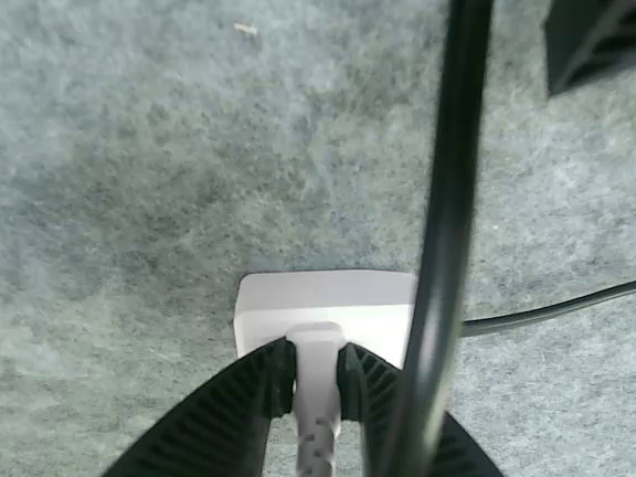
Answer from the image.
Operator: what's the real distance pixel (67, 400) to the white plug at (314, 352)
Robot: 0.074 m
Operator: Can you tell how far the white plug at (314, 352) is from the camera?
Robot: 0.118 m
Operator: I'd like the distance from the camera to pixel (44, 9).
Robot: 0.090 m
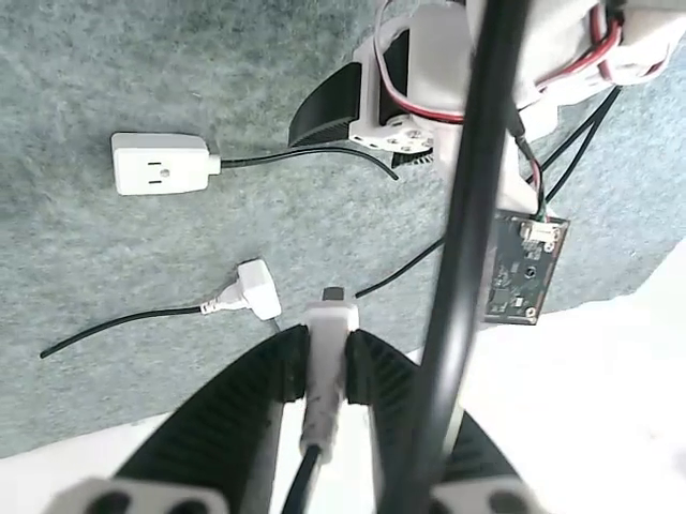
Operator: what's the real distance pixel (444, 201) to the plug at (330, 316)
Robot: 0.292 m
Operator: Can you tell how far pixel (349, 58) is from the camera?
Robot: 0.278 m
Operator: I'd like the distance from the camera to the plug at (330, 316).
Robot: 0.134 m
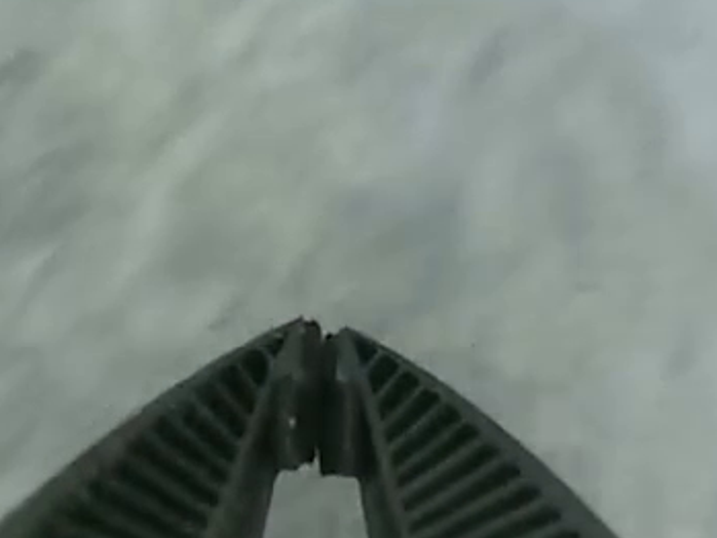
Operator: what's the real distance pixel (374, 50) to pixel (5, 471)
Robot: 0.084 m
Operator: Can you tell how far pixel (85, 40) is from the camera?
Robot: 0.132 m
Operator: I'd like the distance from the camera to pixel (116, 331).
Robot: 0.133 m
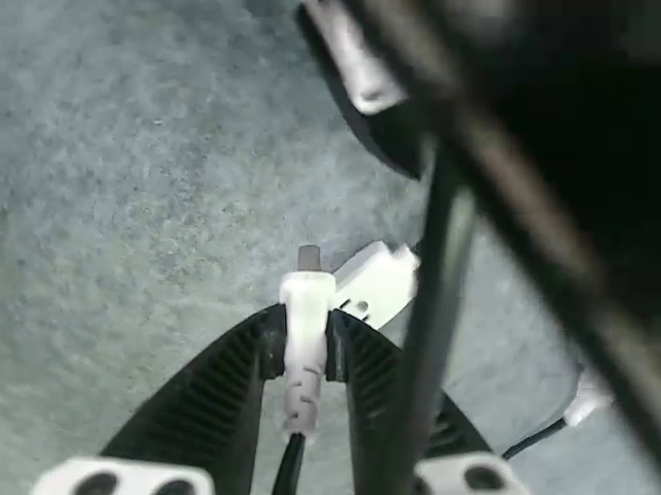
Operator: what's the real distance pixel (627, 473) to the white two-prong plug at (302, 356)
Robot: 0.266 m
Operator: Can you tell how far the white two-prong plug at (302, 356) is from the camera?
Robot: 0.128 m
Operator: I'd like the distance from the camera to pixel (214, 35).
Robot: 0.174 m
